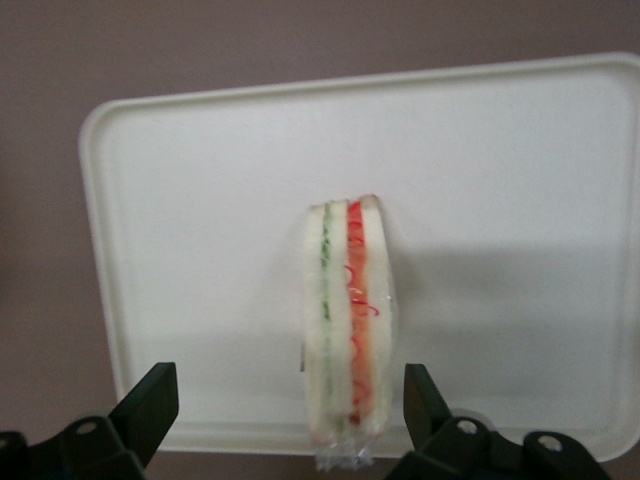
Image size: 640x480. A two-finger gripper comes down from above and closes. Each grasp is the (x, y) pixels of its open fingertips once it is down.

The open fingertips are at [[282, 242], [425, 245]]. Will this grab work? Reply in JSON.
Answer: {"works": false, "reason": "slips"}

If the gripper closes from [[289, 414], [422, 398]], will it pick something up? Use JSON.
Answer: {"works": true}

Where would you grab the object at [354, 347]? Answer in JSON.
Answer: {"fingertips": [[286, 331], [413, 321]]}

